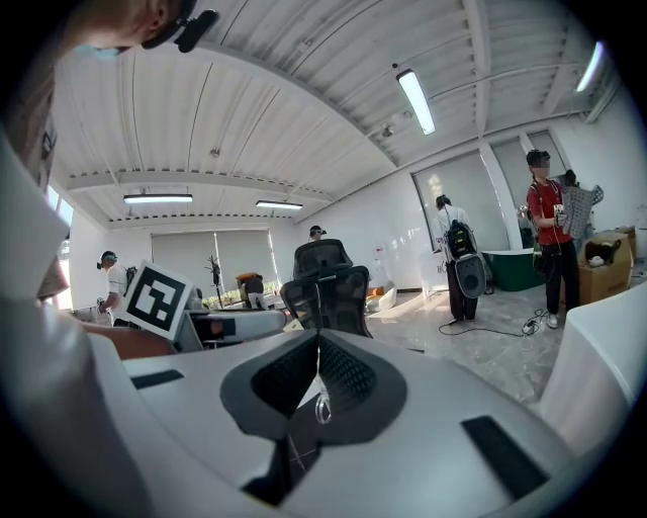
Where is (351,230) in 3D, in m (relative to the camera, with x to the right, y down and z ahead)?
(0.752, -0.714, 3.991)

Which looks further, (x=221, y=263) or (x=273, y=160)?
(x=221, y=263)

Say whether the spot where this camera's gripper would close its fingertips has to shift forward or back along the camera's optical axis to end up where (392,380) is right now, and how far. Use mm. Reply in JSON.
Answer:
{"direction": "back", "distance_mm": 55}

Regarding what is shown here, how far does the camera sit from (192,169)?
179.4 centimetres

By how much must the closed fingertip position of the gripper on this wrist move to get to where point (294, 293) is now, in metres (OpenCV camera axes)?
(-0.144, 0.144, 0.688)

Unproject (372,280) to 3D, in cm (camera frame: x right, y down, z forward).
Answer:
(117.1, 56.5, 349.6)

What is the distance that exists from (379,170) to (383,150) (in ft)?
2.59

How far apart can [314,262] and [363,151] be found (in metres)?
2.68

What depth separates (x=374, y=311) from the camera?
8.474 ft

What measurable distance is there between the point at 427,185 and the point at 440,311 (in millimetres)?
2547

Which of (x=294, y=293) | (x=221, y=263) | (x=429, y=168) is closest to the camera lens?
(x=294, y=293)

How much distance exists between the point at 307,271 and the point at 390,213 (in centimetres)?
316.6

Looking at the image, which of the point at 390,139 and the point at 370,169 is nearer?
the point at 390,139

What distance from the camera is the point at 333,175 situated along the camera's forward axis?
10.410 feet

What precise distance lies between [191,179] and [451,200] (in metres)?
4.79

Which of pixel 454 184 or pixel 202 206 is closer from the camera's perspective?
pixel 454 184

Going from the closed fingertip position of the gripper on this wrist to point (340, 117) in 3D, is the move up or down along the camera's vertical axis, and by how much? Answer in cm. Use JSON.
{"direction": "up", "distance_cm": 175.3}

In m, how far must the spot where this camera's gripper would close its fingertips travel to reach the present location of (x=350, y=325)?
0.90

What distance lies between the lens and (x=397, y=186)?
3.10m

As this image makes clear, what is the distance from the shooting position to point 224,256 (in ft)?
12.46

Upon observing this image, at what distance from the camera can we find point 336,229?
4298 millimetres

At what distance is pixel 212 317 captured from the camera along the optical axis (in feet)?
0.46

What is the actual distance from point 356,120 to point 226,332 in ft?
8.60

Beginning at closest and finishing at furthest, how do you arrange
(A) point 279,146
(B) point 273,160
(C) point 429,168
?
(A) point 279,146
(B) point 273,160
(C) point 429,168

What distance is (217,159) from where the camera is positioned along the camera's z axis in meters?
1.82

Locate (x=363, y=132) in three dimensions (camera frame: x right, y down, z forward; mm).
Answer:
(591, -1832, 1833)

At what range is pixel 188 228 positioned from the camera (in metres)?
3.20
